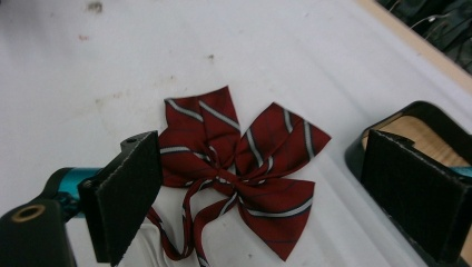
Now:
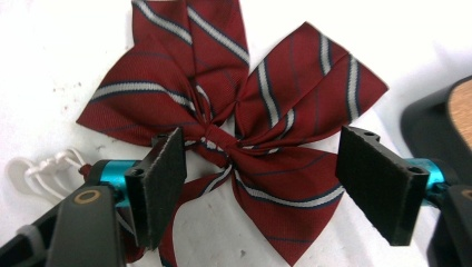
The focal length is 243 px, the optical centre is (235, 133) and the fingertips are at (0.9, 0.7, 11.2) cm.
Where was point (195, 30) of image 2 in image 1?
[204, 113]
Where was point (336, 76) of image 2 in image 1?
[297, 133]
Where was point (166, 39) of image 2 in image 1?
[187, 120]
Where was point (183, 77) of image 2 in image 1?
[200, 141]
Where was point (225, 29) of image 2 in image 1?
[223, 111]
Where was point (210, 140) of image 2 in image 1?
[222, 177]
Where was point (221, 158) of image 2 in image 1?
[229, 188]
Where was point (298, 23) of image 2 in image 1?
[269, 103]
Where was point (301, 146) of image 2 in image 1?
[280, 178]
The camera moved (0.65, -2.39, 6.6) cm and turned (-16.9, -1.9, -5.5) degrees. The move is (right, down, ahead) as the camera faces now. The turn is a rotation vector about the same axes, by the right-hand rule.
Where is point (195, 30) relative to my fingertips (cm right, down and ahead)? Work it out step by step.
Match in image 1: (204, 113)
Lens distortion: small
With the camera's turn undone = (204, 113) rotated by (16.9, 1.9, 5.5) degrees = (216, 34)
Parallax in x = 216 − 195 = 21 px
Pixels from centre = 216 − 235 = -19 px
Depth = (focal length × move right − pixels from centre × move ahead) / parallax = (243 × 0.65 − (-19) × 6.6) / 21 = (157.95 − (-125.4)) / 21 = 283.35 / 21 = 13.5 cm
Right of the camera = (x − centre x) × depth / focal length = (195 − 235) × 13.5 / 243 = -2.2 cm
Down from the camera = (y − centre y) × depth / focal length = (30 − 133) × 13.5 / 243 = -5.7 cm
From the fingertips = (right, down, depth) − fingertips = (-2.2, -5.7, 13.5) − (0.9, 0.7, 11.2) = (-3.1, -6.4, 2.3) cm
Between the fingers? no
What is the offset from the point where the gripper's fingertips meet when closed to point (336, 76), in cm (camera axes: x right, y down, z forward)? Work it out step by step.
Match in image 1: (297, 133)
Lens distortion: small, but there's too little parallax to triangulate reliably
Depth ≈ 13.5 cm
Right of the camera = (x − centre x) × depth / focal length = (336 − 235) × 13.5 / 243 = 5.6 cm
Down from the camera = (y − centre y) × depth / focal length = (76 − 133) × 13.5 / 243 = -3.2 cm
From the fingertips = (right, down, depth) − fingertips = (5.6, -3.2, 13.5) − (0.9, 0.7, 11.2) = (4.7, -3.9, 2.3) cm
Between the fingers? no
